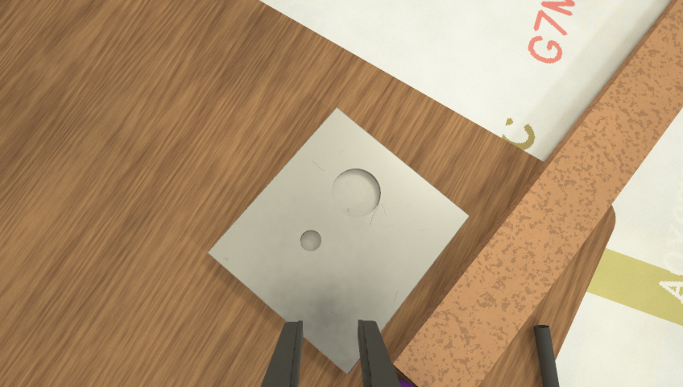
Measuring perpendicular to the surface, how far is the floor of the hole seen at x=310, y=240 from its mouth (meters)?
0.007m.
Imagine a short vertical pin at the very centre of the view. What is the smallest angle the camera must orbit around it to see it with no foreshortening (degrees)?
80 degrees.
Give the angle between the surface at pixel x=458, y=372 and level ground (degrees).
0 degrees.
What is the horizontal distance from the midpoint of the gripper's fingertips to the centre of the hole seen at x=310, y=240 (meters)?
0.029m.
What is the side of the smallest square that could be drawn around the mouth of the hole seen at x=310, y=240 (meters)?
0.009m.
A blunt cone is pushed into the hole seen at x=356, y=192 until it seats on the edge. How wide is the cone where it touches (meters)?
0.022m.
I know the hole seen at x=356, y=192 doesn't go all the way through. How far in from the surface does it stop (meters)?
0.004m.
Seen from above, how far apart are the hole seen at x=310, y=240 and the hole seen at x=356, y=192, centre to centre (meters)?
0.029m.
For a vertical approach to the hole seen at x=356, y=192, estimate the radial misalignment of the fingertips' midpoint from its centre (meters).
0.051m.
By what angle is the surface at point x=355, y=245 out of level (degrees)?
0 degrees.
